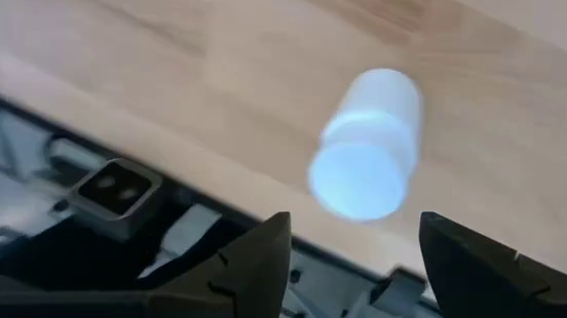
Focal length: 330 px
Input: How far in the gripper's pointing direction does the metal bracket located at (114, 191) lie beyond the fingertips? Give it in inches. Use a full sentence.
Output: The gripper's remaining advance to be level with the metal bracket located at (114, 191) is 4.5 in.
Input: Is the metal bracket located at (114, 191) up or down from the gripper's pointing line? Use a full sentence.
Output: To aim directly at the metal bracket located at (114, 191), the end effector must shift, in its own frame, down.
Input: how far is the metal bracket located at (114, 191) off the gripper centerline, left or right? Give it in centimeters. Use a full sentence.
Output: To be in line with the metal bracket located at (114, 191), the fingertips should slide 15.5 cm to the left.
